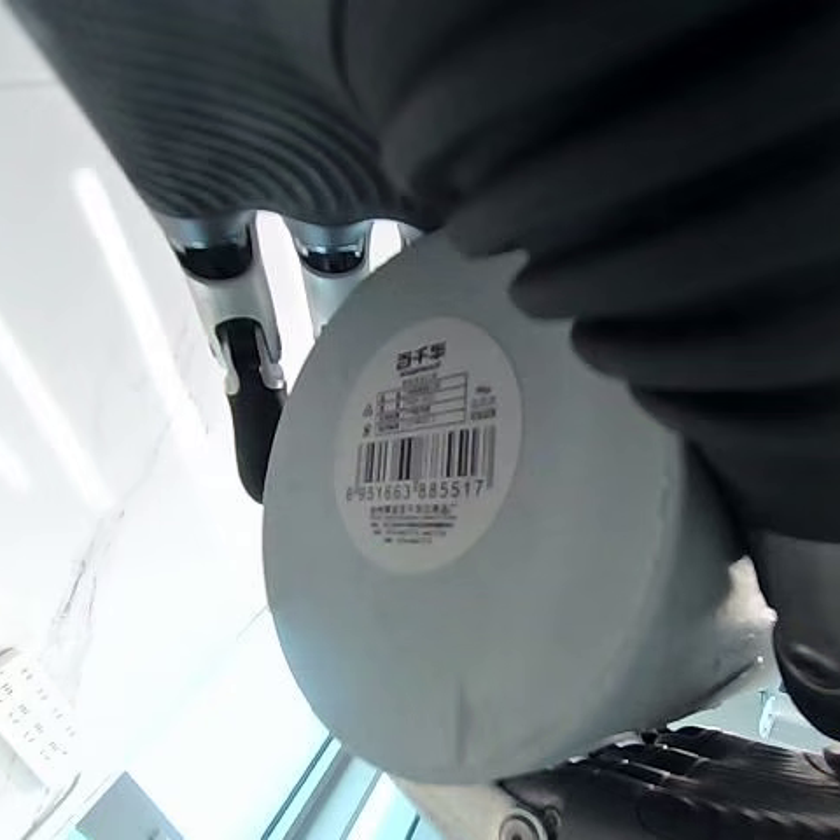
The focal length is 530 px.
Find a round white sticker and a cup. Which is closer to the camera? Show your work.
Round white sticker: pixel (431, 447), depth ≈ 9.7 cm
Cup: pixel (602, 595), depth ≈ 7.4 cm
Compare the depths: 7.4 < 9.7
Answer: cup
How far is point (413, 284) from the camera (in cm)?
10.0
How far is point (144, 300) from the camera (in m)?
0.624
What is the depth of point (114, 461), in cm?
65.6
